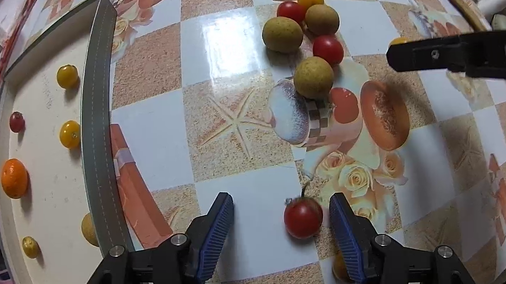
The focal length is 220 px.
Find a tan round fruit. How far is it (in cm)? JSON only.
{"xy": [313, 74], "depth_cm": 12.3}
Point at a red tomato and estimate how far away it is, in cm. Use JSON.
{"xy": [326, 47], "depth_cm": 13.3}
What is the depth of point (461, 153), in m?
0.145
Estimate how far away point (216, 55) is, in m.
0.146
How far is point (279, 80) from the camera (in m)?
0.145
